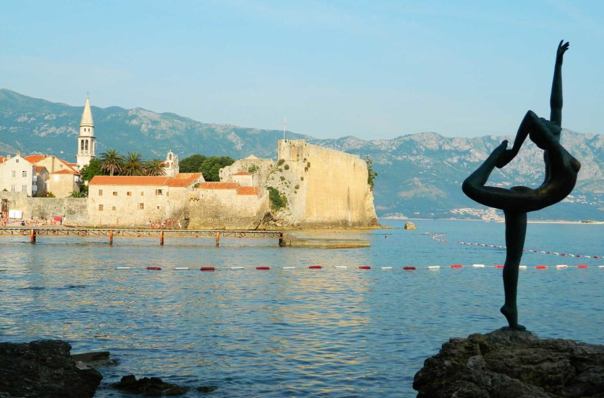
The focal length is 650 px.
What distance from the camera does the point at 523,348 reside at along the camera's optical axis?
8.05m

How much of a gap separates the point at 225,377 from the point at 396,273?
21.9m

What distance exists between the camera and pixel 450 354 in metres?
8.31

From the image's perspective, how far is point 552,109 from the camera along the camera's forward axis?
28.9 ft

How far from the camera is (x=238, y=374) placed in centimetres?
1089

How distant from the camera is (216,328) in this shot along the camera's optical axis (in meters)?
14.9

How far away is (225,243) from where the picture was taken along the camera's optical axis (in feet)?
187

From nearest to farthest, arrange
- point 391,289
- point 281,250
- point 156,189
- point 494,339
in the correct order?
point 494,339 → point 391,289 → point 281,250 → point 156,189

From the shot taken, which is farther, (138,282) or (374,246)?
(374,246)

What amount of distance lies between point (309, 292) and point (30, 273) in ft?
41.5

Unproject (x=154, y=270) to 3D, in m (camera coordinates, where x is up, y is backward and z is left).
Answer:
(-3.27, -30.00, 6.78)

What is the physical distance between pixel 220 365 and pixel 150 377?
137cm

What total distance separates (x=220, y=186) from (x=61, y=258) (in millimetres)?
36525

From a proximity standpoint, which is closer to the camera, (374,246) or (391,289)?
(391,289)

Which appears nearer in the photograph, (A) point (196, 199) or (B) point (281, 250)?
(B) point (281, 250)

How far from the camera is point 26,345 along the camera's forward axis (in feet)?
30.8

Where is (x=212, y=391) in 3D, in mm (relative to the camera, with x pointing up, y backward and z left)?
(-2905, -9883, 1350)

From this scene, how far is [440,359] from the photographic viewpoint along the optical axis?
8.36m

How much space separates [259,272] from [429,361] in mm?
22059

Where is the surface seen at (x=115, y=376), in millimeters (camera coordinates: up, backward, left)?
(-2892, -10656, 3041)

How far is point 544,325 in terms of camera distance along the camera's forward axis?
52.6 feet

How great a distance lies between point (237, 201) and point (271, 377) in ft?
206

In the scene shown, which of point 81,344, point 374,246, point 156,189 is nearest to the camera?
point 81,344
